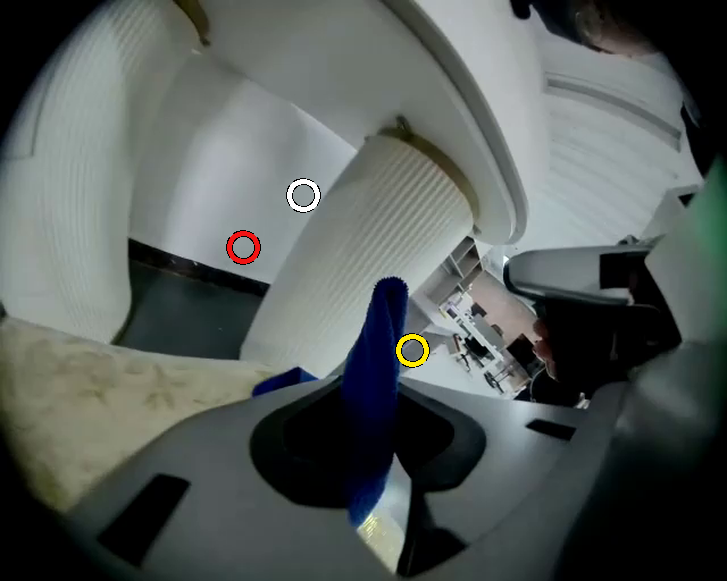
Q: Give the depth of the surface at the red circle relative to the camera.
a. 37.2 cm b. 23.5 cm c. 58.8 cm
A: c.
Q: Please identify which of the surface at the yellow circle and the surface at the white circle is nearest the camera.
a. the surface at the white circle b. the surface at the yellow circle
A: a.
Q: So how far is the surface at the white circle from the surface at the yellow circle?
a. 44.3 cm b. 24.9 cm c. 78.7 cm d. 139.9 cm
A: d.
